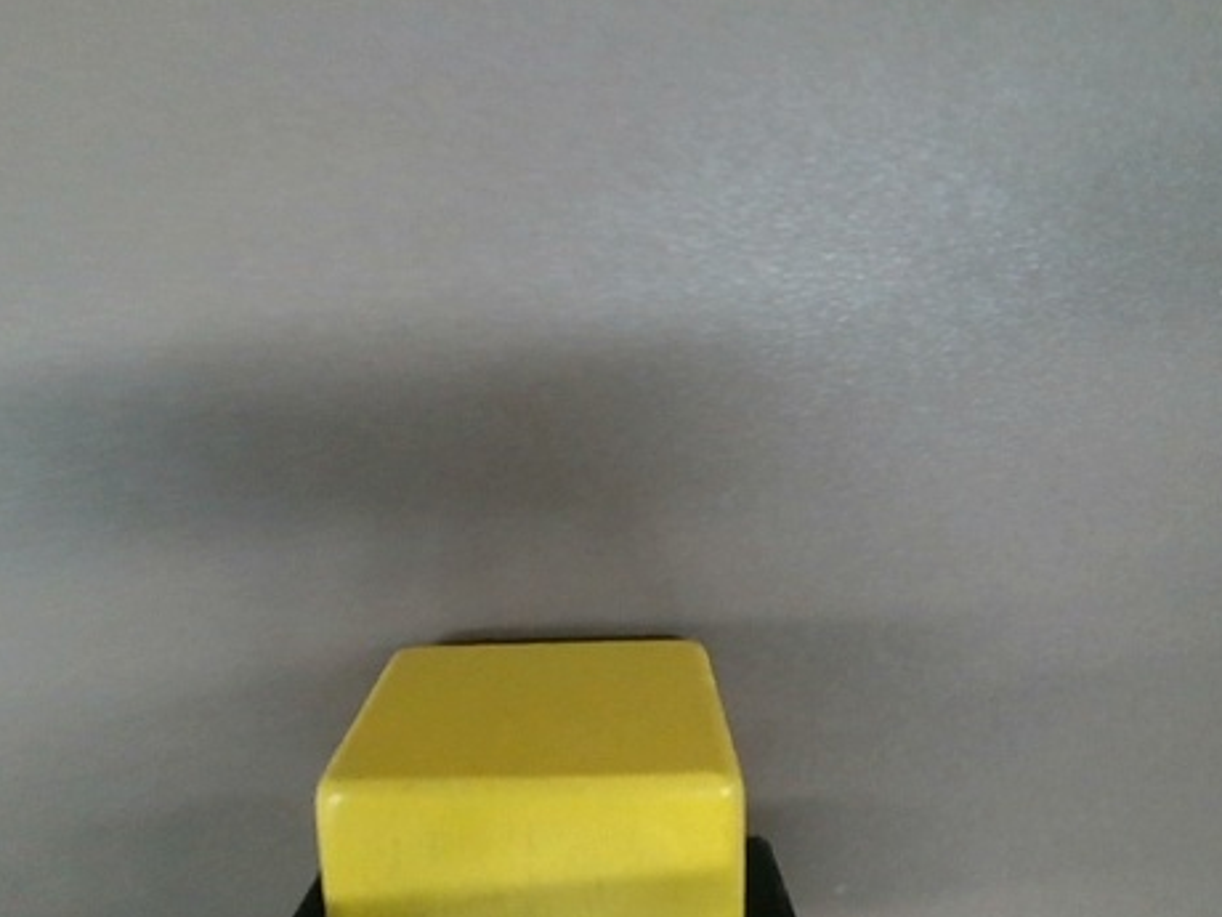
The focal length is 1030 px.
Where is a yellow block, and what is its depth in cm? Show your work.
Location: (535, 801)
Endpoints: (328, 895), (743, 890)
Span in pixels = √((743 - 328)² + (895 - 890)²) = 415 px
Actual span ≈ 4.8 cm
Depth = focal length · actual span / span in pixels = 1030 · 4.8 / 415 = 11.9 cm
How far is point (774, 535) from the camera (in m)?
0.16
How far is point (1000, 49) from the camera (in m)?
0.15
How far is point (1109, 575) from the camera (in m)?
0.16
